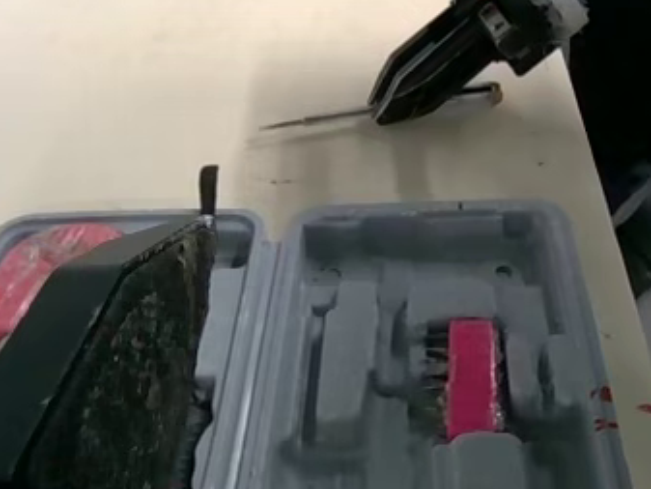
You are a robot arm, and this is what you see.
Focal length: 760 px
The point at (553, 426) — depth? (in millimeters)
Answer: 245 mm.
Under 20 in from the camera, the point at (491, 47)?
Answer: Yes.
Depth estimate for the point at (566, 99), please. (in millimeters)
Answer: 392 mm.
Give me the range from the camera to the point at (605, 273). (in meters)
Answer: 0.306 m.
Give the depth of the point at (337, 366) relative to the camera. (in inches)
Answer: 10.6 in.
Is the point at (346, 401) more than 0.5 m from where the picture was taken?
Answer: No.
